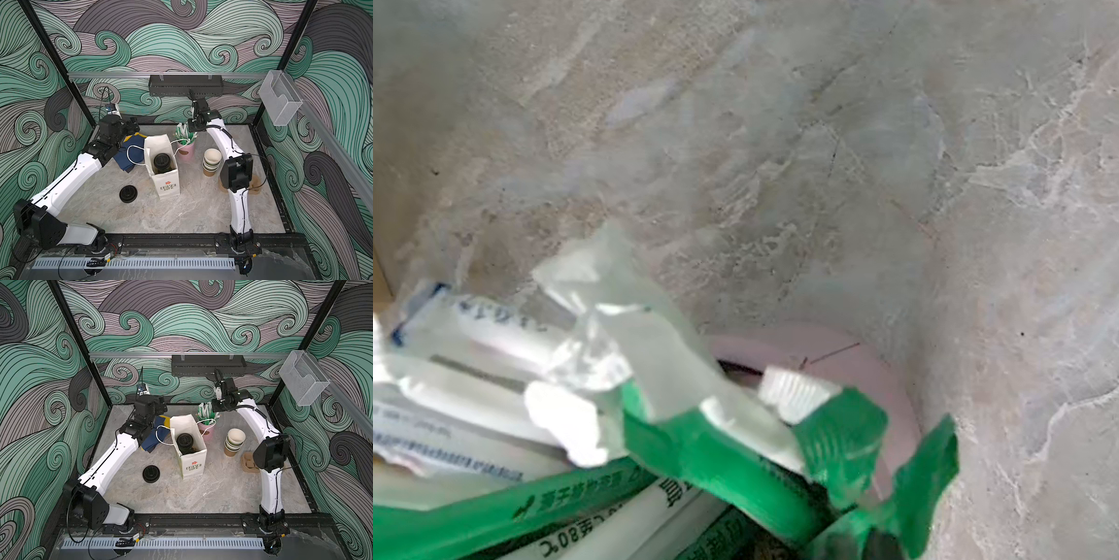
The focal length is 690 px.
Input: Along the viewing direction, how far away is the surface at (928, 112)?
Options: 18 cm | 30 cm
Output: 30 cm
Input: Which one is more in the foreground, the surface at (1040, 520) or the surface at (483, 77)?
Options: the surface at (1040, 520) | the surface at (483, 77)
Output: the surface at (1040, 520)
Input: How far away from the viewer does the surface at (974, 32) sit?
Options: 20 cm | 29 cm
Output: 29 cm
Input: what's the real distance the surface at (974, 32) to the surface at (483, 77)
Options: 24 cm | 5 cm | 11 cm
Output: 24 cm
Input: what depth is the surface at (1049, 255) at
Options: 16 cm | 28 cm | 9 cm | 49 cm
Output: 28 cm
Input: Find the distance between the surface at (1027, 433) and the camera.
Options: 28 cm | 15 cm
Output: 28 cm
